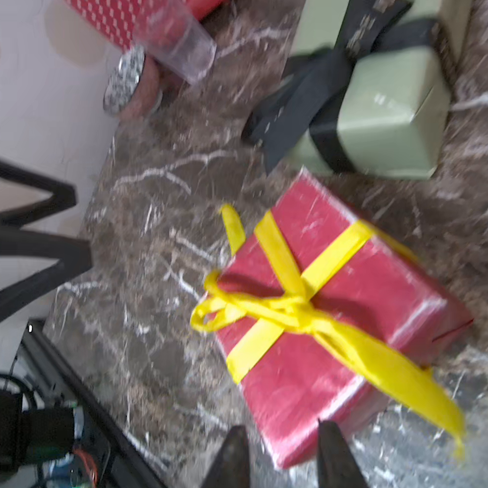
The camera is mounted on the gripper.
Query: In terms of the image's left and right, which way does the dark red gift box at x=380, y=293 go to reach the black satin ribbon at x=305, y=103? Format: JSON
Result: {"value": "left"}
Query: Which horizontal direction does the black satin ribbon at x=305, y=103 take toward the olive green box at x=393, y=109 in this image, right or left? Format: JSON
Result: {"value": "right"}
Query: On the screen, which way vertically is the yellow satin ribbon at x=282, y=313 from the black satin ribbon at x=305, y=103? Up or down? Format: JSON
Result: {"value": "down"}
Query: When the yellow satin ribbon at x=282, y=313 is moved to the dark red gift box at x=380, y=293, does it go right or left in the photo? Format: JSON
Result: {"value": "right"}
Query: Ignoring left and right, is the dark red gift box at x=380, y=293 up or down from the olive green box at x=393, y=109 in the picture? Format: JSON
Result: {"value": "down"}
